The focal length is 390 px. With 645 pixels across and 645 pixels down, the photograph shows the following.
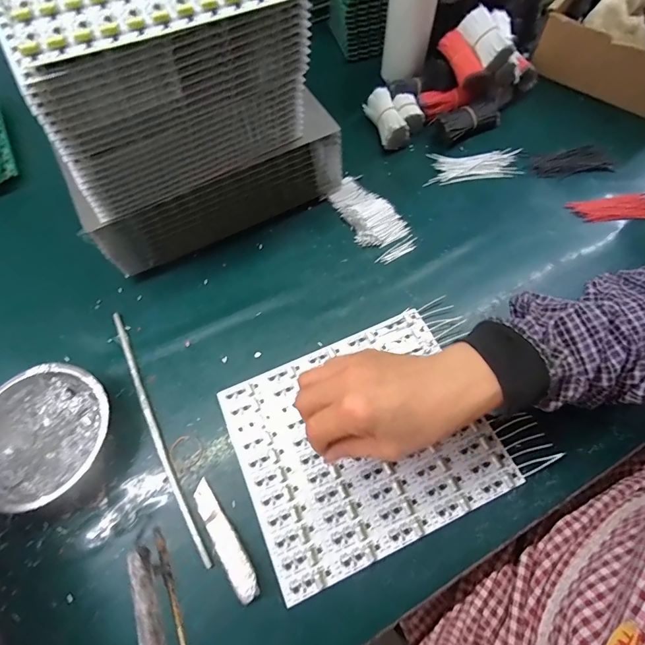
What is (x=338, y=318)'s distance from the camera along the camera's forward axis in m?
0.443

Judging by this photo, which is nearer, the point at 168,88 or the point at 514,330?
the point at 514,330

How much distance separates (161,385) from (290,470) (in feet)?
0.531

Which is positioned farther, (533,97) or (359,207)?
(533,97)

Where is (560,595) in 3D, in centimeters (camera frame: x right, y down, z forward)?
(21.1, 24.2, 35.0)

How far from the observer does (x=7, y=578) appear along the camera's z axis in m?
0.340

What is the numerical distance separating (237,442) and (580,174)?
534 mm

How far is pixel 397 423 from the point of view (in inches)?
10.15

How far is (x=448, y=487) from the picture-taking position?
1.168 ft

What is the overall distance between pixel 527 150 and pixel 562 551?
19.07 inches

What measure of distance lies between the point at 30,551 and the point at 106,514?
0.069 meters

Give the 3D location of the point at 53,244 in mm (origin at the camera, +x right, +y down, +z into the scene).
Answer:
(-347, -101, 507)

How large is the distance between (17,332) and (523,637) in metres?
0.611

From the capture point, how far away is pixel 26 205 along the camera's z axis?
0.523 m

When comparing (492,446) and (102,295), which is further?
(102,295)

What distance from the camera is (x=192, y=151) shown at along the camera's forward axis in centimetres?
38.7

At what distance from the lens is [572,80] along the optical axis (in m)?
0.603

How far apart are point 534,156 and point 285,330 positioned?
0.412m

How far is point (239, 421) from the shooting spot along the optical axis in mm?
390

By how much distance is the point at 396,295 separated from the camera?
1.484ft

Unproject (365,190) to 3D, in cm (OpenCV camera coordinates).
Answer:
(5.8, -17.5, 52.4)

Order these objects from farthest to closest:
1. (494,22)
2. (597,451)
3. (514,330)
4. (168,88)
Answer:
(494,22), (597,451), (168,88), (514,330)

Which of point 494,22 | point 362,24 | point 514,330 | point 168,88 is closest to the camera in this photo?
point 514,330
